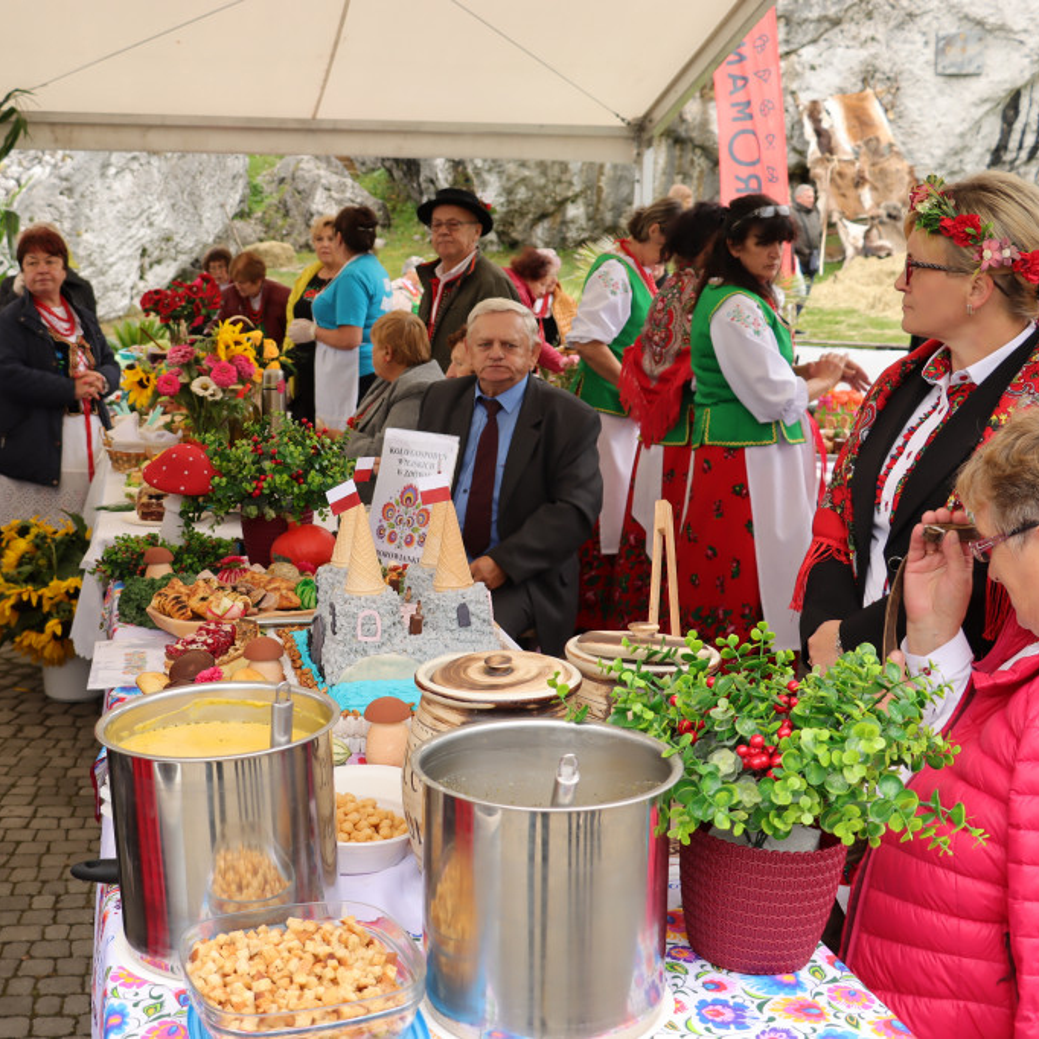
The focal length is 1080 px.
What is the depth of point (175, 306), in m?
4.32
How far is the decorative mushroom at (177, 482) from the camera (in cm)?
325.4
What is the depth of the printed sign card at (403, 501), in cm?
253.1
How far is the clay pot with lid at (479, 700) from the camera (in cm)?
141.4
